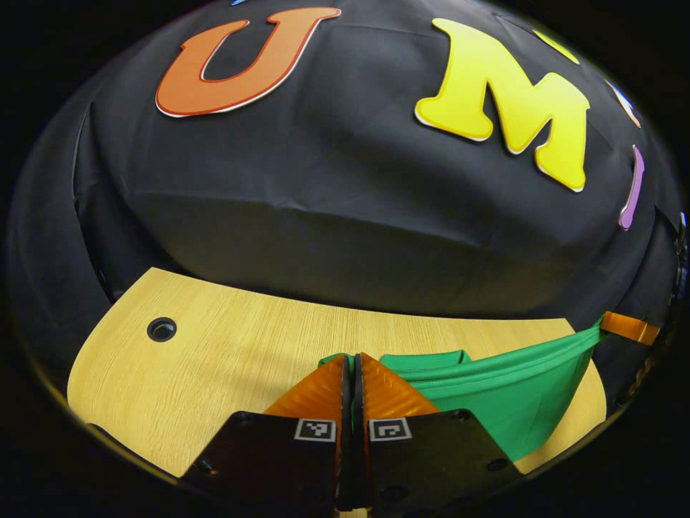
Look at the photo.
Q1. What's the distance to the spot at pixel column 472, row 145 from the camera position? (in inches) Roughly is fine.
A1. 9 inches

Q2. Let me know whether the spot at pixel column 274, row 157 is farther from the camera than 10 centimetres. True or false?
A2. True

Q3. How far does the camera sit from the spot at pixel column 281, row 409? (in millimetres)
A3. 78 millimetres

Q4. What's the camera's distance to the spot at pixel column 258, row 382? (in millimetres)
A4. 229 millimetres

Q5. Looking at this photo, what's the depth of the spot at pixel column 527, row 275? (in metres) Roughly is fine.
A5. 0.33 metres

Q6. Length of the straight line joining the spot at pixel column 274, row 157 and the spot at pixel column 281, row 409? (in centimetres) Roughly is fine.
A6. 29 centimetres

